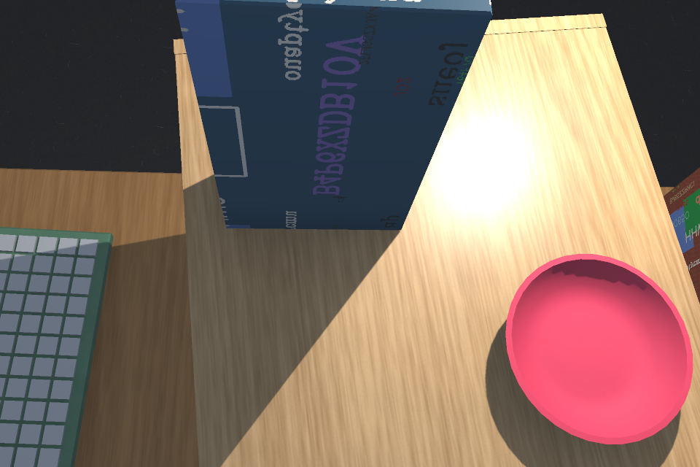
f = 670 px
further back: the spot at (x=668, y=33) or the spot at (x=119, y=457)	The spot at (x=668, y=33)
the bowl at (x=599, y=349) distance to camera	34.3 cm
the box at (x=326, y=103) depth (from camera)	24.3 cm
measured depth of the spot at (x=65, y=322)	60.3 cm
depth at the spot at (x=164, y=147)	144.8 cm
